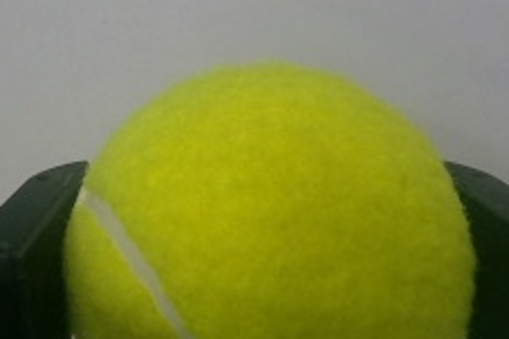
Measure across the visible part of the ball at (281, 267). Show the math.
True size: about 6.4 cm
Endpoints: (66, 267), (472, 267)
Apparent size = 472 - 66 = 406 px
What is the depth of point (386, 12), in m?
0.183
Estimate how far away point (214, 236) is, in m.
0.065
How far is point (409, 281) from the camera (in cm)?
6.8
